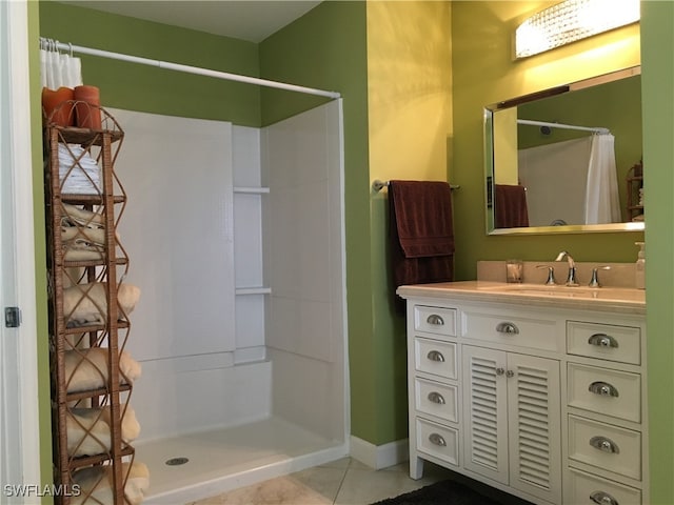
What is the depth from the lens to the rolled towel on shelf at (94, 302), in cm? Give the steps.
Edges: (62, 301), (139, 299)
Physical size across the line of sight ~ 24.6 cm
Size in pixels = sqrt((139 - 62)**2 + (301 - 299)**2) = 77 px
Focal length ~ 580 px
Depth = focal length * physical size / size in pixels = 580 * 24.6 / 77 = 185.3 cm
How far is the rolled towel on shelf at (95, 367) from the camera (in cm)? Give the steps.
Edges: (64, 372), (140, 364)
Physical size across the line of sight ~ 24.4 cm
Size in pixels = sqrt((140 - 64)**2 + (372 - 364)**2) = 76 px
Depth = focal length * physical size / size in pixels = 580 * 24.4 / 76 = 186.2 cm
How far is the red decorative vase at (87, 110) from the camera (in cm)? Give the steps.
Edges: (86, 85), (89, 129)
Physical size across the line of sight ~ 14.5 cm
Size in pixels = sqrt((89 - 86)**2 + (129 - 85)**2) = 44 px
Depth = focal length * physical size / size in pixels = 580 * 14.5 / 44 = 191.1 cm
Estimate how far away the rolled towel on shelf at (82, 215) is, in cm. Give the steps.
Edges: (62, 211), (103, 221)
Physical size across the line of sight ~ 13.6 cm
Size in pixels = sqrt((103 - 62)**2 + (221 - 211)**2) = 42 px
Depth = focal length * physical size / size in pixels = 580 * 13.6 / 42 = 187.8 cm
